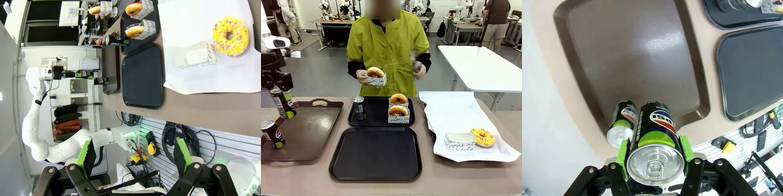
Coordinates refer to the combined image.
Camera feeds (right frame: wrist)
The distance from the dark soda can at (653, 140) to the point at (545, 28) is 37.5 cm.
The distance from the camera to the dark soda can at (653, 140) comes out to 11.3 cm.
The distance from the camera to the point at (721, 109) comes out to 39.5 cm.
